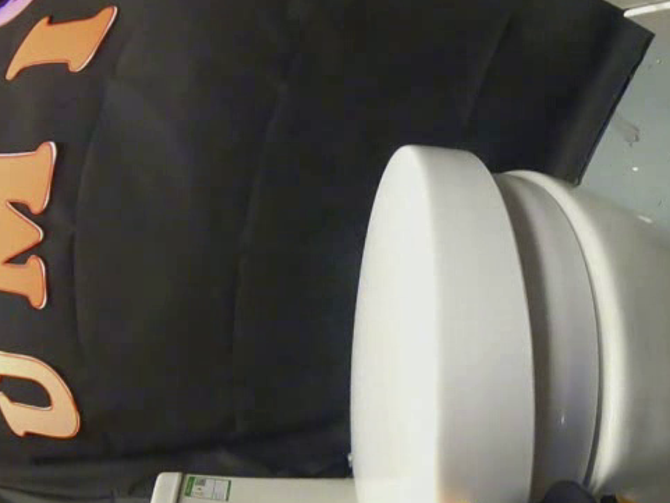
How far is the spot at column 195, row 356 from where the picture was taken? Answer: About 1186mm
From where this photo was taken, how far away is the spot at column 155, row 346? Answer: About 1147mm
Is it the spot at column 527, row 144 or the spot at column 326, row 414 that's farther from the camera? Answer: The spot at column 326, row 414
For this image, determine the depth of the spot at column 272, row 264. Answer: About 1129mm
